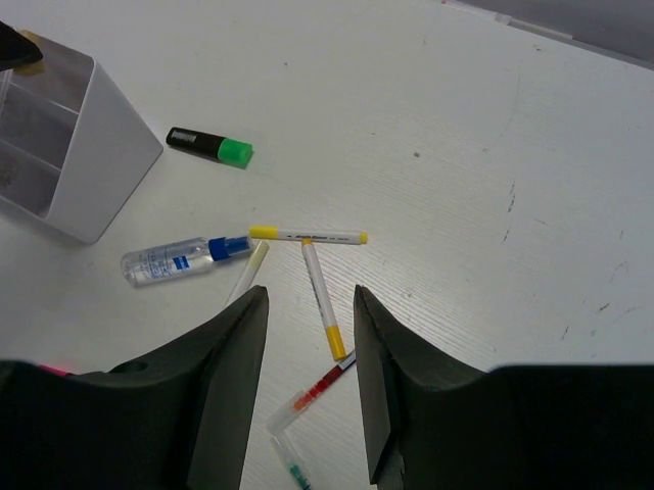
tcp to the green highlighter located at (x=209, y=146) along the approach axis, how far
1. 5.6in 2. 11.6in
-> 2
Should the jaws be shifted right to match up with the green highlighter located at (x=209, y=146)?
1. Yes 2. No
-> 2
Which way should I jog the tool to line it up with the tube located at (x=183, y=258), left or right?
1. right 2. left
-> 2
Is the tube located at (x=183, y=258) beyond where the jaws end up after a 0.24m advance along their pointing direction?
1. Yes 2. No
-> 2
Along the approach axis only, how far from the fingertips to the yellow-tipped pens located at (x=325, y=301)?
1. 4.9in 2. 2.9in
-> 1
